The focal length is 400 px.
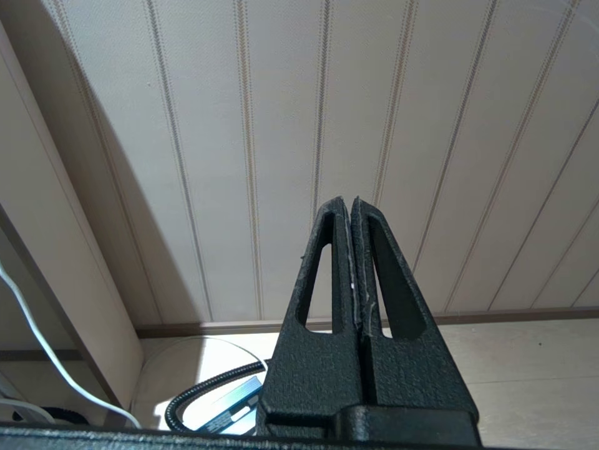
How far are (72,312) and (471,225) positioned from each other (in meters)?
0.856

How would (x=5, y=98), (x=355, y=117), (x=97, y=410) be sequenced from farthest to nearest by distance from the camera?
(x=97, y=410), (x=355, y=117), (x=5, y=98)

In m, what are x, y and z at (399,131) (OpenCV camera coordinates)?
(0.192, -0.178, 0.764)

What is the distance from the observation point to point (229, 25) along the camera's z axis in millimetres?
634

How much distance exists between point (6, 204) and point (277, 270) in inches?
23.32

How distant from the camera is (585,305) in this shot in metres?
1.184

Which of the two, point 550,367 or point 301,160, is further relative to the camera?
point 550,367

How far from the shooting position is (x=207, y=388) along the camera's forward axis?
1.013m

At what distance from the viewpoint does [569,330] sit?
116.3 centimetres

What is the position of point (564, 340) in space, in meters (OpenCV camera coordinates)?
(0.774, 0.338, 1.141)

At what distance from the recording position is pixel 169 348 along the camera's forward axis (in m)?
1.131

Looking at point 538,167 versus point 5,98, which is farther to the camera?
point 538,167

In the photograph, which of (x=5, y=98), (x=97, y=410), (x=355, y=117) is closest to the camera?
(x=5, y=98)

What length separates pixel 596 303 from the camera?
1.175m

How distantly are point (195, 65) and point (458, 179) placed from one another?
56.2cm

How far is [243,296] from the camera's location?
3.579 ft

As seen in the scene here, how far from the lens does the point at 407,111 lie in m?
0.737

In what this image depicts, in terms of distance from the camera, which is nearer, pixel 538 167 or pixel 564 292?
pixel 538 167

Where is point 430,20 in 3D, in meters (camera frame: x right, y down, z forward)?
(0.209, -0.323, 0.629)

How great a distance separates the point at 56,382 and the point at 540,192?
126.6cm

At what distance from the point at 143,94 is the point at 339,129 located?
35.3cm

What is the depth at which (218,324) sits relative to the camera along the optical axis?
3.841ft

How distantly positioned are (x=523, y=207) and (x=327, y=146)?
0.484 meters
